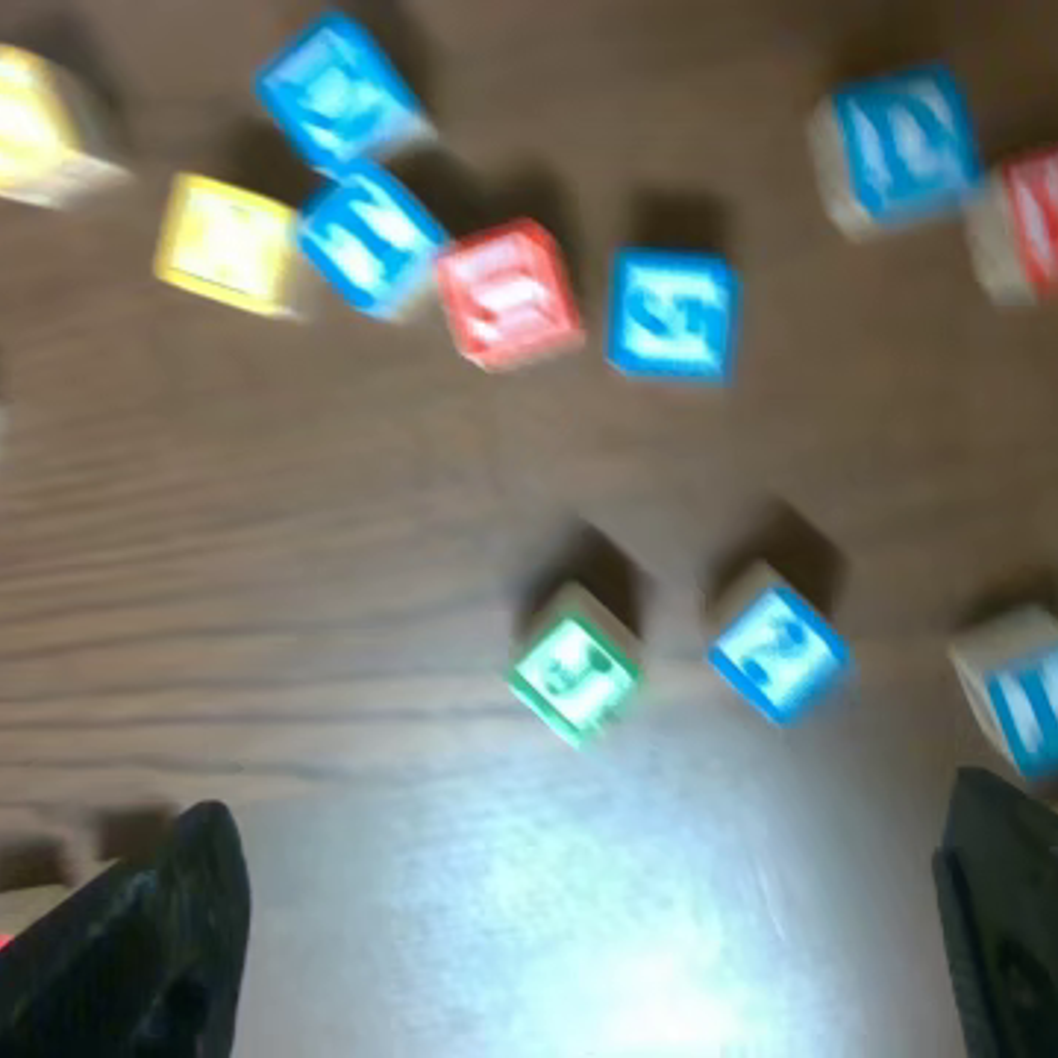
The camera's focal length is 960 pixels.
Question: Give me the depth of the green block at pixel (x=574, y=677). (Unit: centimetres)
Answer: 27.1 centimetres

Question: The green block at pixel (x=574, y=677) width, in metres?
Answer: 0.031 metres

